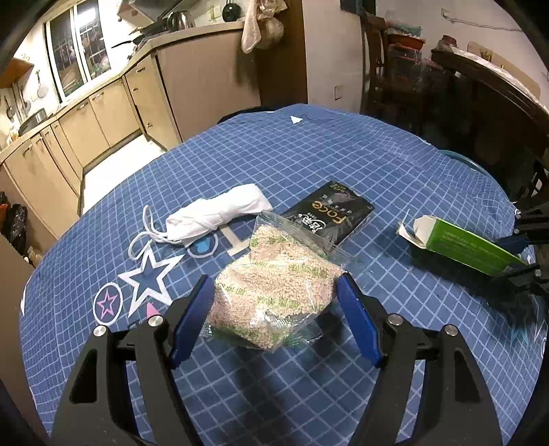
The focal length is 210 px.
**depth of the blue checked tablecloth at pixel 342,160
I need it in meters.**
0.23 meters.

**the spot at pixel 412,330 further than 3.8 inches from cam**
No.

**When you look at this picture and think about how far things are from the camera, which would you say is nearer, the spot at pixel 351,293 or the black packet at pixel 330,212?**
The closer one is the spot at pixel 351,293.

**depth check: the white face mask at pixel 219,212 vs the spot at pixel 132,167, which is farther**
The spot at pixel 132,167 is further away.

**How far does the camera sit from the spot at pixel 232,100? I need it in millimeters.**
Roughly 944 millimeters from the viewpoint.

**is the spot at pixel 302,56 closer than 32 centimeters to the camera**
No.

